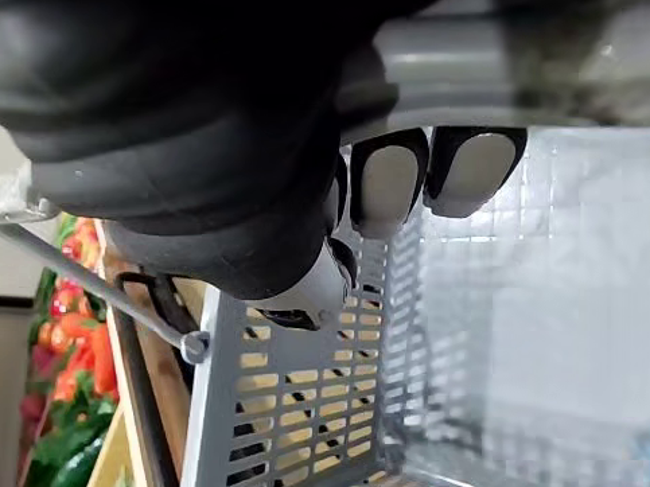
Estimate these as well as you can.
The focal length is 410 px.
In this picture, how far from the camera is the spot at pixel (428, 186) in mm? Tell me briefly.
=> 102 mm, roughly.
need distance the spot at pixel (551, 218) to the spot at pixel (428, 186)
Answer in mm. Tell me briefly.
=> Estimated: 255 mm.
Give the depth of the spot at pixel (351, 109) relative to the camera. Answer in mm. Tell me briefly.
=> The spot at pixel (351, 109) sits about 72 mm away.
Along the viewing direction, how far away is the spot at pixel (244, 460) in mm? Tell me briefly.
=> Estimated at 250 mm.
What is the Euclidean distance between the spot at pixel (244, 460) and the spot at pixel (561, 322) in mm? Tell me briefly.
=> About 242 mm.
